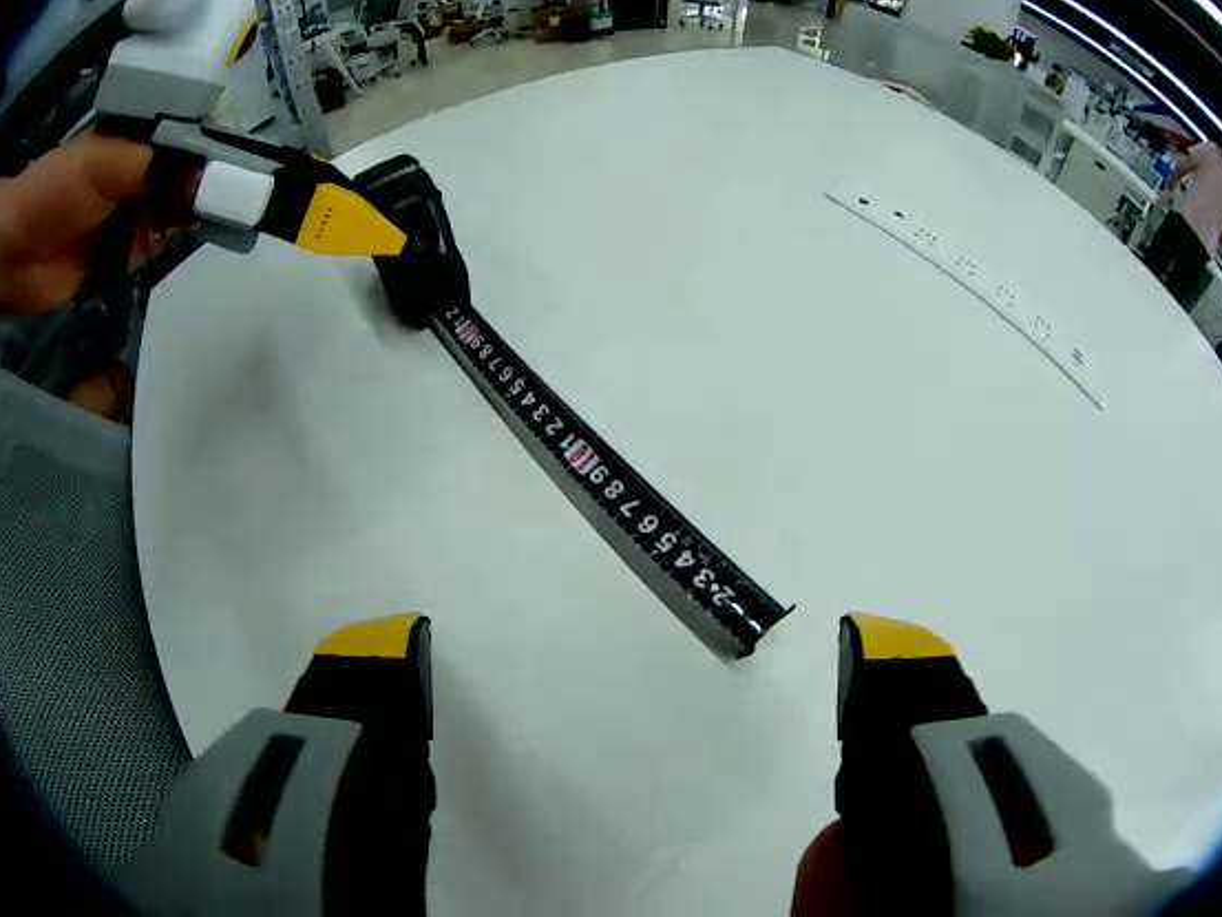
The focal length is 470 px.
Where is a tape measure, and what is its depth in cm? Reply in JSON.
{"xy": [659, 542], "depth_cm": 17.1}
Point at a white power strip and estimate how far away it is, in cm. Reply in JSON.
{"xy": [920, 237], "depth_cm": 33.3}
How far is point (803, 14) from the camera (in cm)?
393.1
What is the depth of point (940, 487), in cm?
20.0
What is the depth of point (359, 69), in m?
2.80
